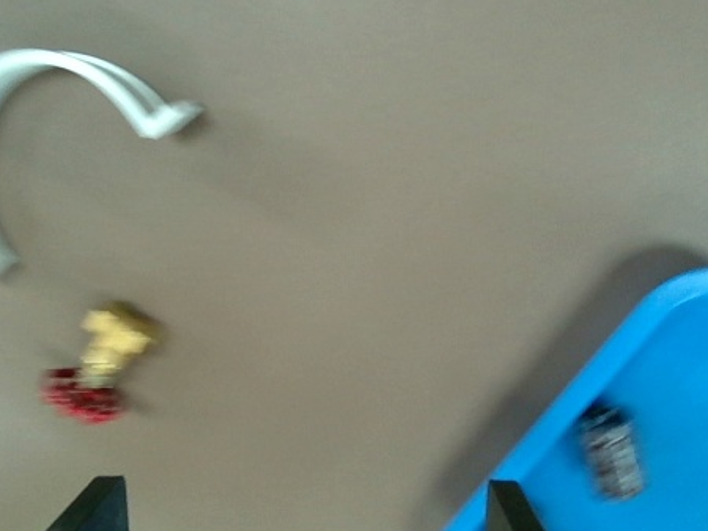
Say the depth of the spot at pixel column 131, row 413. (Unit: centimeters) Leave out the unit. 42.4
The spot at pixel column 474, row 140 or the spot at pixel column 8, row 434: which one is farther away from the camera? spot at pixel column 8, row 434
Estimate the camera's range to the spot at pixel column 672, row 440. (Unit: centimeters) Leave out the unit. 35.2
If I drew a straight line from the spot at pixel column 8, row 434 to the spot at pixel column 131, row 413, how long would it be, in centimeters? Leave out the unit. 11.1
